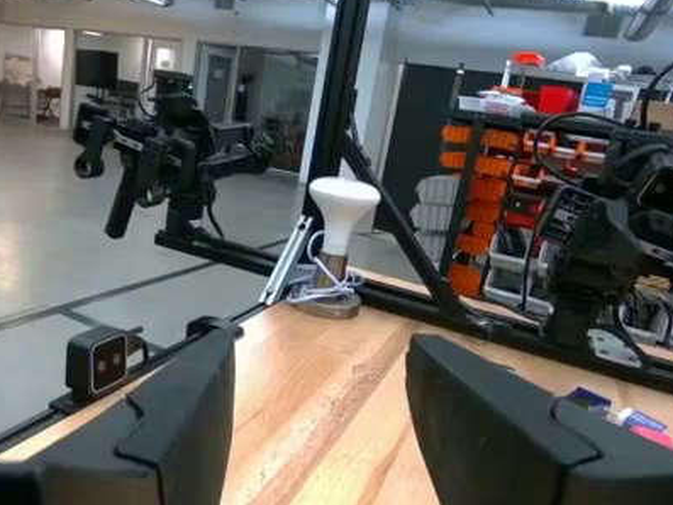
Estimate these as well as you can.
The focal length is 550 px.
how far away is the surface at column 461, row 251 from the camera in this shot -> 286.1 cm
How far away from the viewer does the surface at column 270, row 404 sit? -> 48.4 cm
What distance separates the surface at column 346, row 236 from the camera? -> 73.8 cm
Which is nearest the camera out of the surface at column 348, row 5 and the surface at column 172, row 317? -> The surface at column 348, row 5
